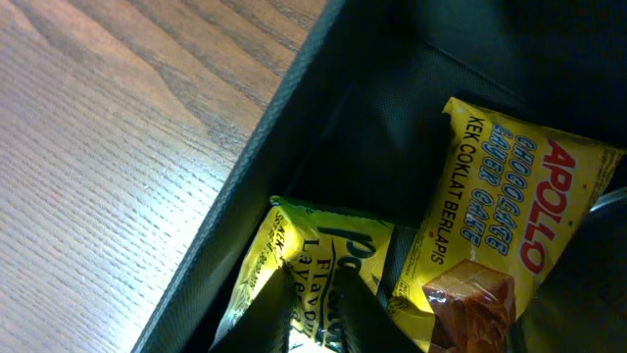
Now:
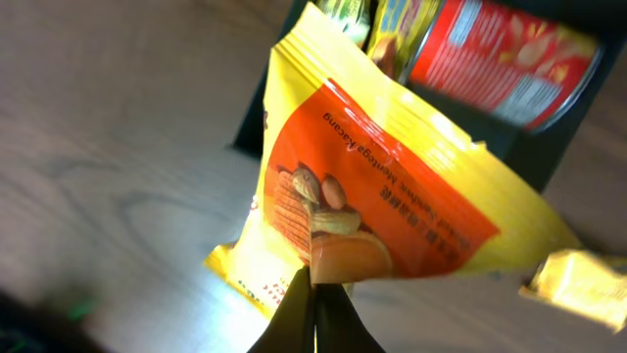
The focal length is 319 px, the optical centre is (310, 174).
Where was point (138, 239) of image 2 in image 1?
out of view
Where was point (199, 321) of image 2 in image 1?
out of view
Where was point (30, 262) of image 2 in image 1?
out of view
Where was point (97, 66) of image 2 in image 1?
out of view
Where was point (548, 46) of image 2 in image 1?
out of view
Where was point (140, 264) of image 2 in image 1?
out of view
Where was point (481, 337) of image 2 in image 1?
out of view
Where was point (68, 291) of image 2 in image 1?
out of view
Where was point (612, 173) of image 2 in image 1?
out of view
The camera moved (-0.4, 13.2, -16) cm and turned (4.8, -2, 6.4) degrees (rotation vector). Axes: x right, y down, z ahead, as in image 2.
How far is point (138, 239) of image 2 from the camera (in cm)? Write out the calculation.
In image 1: out of view, so can't triangulate
Depth by eye: about 32.8 cm
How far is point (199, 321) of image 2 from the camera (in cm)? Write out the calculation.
In image 1: out of view, so can't triangulate
Depth by eye: about 32.1 cm
